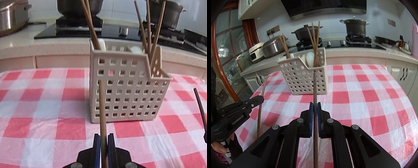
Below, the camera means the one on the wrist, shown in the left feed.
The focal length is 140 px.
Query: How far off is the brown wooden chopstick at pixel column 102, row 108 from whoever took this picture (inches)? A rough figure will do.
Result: Approx. 6 inches.
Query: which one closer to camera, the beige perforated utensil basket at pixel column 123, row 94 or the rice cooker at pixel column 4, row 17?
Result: The beige perforated utensil basket.
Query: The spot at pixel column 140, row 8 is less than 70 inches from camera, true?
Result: Yes.
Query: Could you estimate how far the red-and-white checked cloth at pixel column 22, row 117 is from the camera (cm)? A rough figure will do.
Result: Approx. 27 centimeters.
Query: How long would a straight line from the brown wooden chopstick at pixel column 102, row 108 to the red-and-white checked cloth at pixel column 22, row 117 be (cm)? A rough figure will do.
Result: Approx. 21 centimeters.
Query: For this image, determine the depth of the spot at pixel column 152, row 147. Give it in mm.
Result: Approx. 235 millimeters.
